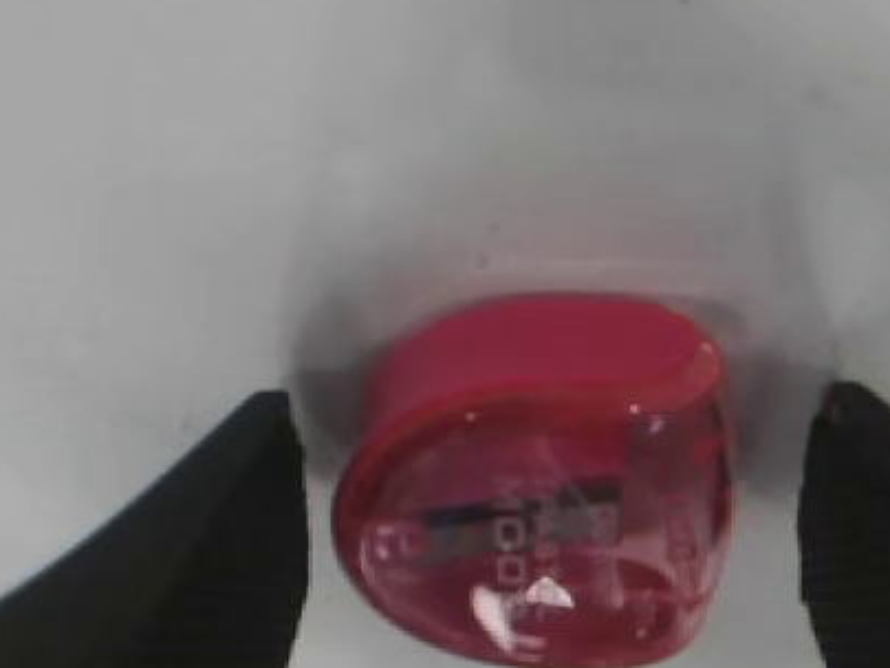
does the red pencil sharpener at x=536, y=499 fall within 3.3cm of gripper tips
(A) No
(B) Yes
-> (B)
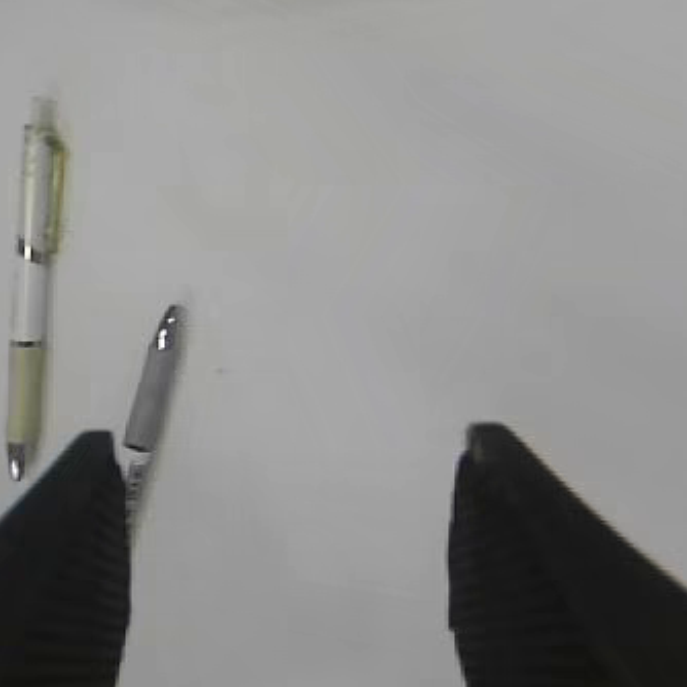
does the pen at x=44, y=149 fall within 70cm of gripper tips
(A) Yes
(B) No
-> (A)
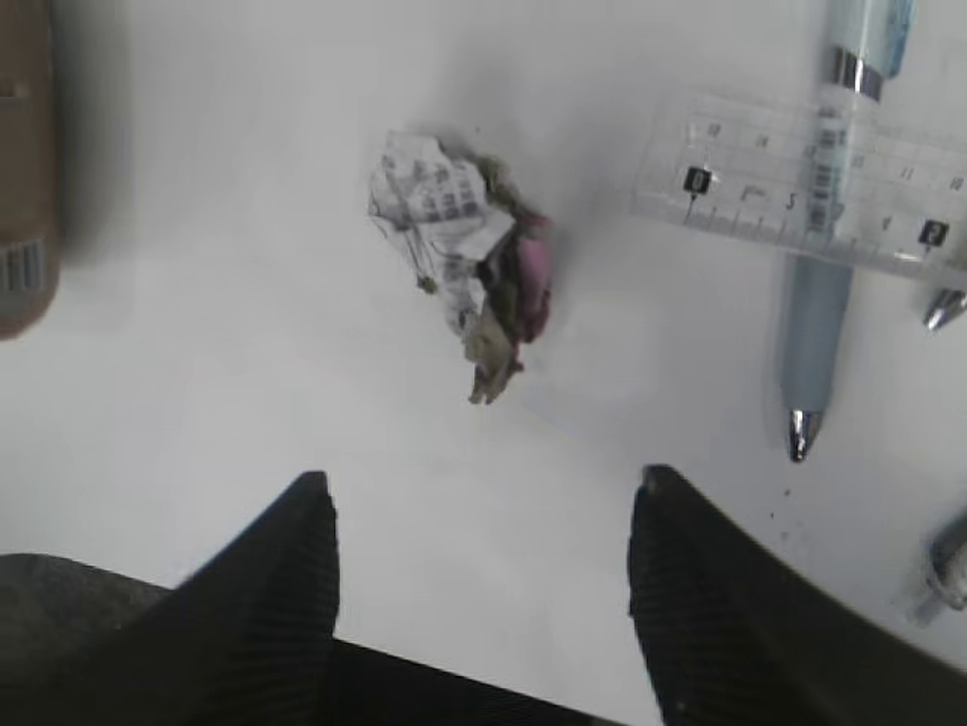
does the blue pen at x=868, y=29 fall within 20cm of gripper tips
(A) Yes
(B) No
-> (A)
